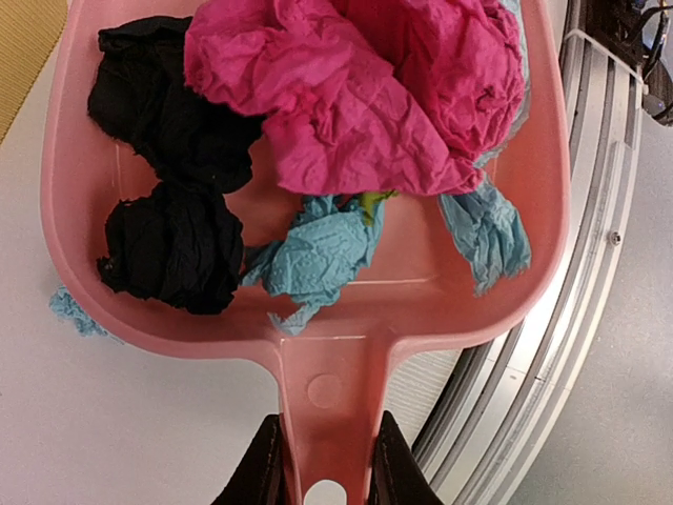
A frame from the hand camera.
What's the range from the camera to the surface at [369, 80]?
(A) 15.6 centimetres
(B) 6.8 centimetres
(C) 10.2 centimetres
(B) 6.8 centimetres
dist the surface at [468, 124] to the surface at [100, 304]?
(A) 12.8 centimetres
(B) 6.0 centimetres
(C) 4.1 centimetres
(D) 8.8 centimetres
(D) 8.8 centimetres
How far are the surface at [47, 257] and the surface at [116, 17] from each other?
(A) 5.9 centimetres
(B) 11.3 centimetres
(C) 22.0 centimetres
(C) 22.0 centimetres
